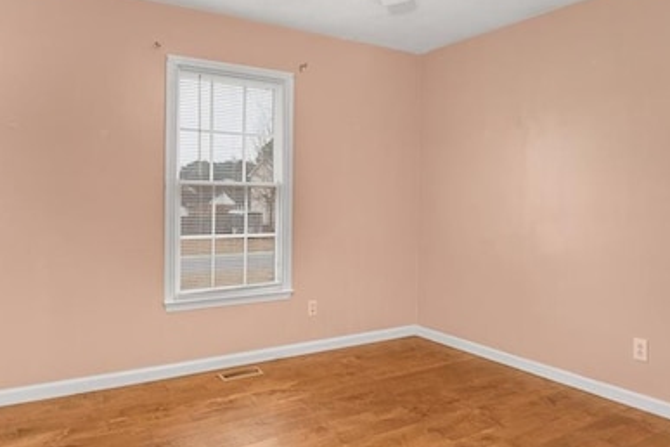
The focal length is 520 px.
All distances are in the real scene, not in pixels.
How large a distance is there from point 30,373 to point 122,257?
85 centimetres

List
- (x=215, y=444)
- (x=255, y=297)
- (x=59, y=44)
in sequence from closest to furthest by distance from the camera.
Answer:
(x=215, y=444)
(x=59, y=44)
(x=255, y=297)

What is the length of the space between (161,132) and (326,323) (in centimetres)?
198

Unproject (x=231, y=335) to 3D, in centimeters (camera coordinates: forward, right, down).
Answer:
(386, -77, 82)

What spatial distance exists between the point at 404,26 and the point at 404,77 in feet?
2.31

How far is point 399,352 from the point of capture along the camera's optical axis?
13.9 feet

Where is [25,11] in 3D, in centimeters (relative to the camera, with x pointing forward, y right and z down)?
(304, -184, -126)

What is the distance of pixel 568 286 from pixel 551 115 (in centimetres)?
119

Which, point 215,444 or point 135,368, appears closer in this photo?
point 215,444

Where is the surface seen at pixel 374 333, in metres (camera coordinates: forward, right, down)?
(4.54, 0.35, 0.95)

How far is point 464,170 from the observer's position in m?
4.30

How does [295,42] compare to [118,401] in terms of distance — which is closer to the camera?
[118,401]

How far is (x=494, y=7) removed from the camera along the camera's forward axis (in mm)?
3533

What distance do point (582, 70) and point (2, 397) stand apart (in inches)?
163

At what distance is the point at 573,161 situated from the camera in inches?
137

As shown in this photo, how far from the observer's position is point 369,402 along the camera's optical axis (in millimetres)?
3197

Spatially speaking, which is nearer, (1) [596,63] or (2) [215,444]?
(2) [215,444]

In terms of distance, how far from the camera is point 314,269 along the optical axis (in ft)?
13.9

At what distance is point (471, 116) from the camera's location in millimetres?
4227

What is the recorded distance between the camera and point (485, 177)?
4.12 metres

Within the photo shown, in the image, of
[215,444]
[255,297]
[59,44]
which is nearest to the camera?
[215,444]

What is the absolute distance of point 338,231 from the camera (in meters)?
4.34

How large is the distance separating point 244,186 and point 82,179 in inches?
43.8
